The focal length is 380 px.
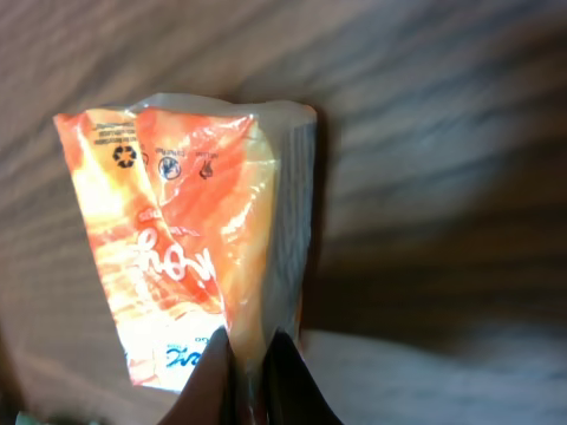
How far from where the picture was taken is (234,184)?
6.9 centimetres

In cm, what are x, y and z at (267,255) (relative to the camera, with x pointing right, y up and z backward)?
(-0.3, -0.8, -7.1)

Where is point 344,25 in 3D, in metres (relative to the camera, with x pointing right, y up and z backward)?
(0.012, 0.038, -0.077)

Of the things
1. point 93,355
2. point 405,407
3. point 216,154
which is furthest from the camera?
point 93,355

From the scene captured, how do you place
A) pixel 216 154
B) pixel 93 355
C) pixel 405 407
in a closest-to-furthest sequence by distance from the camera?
pixel 216 154, pixel 405 407, pixel 93 355

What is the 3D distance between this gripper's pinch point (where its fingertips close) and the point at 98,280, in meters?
0.083

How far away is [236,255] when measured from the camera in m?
0.070

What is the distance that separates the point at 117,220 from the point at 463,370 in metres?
0.085

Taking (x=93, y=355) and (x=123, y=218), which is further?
(x=93, y=355)

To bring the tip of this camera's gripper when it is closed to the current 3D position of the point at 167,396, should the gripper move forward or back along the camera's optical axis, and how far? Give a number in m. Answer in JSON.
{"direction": "forward", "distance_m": 0.052}

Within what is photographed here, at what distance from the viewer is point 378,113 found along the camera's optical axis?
0.262 ft

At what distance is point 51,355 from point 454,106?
0.206 metres

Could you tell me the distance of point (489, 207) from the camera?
0.249 ft

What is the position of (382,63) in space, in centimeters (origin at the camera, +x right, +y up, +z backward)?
(1.9, 3.0, -7.6)

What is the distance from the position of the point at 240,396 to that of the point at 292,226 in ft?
0.119

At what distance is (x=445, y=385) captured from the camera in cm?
9.1

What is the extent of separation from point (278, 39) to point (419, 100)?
0.033 meters

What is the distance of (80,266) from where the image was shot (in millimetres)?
147

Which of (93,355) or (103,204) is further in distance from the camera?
(93,355)

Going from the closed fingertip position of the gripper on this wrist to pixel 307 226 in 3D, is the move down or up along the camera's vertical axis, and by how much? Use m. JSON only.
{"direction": "up", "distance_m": 0.031}

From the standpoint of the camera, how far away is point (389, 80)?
7.7 centimetres

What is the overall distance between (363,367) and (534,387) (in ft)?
0.120

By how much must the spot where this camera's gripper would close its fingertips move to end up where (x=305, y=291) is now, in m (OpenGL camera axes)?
(0.011, 0.014, -0.007)

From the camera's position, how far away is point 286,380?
0.068 metres

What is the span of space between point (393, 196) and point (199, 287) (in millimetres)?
47

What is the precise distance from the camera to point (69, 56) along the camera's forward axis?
0.116 meters
